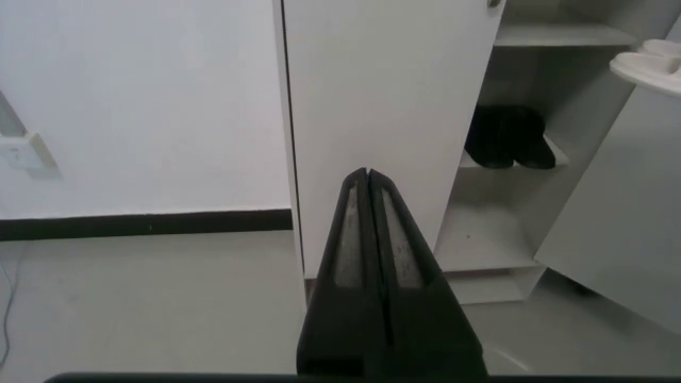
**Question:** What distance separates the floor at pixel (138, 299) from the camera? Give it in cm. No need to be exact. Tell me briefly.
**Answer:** Roughly 75 centimetres from the viewpoint.

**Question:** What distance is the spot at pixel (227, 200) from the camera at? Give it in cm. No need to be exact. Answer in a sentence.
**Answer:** It's roughly 82 centimetres from the lens.

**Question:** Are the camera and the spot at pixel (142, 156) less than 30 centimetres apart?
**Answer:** no

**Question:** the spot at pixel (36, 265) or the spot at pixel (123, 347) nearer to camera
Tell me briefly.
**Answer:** the spot at pixel (123, 347)

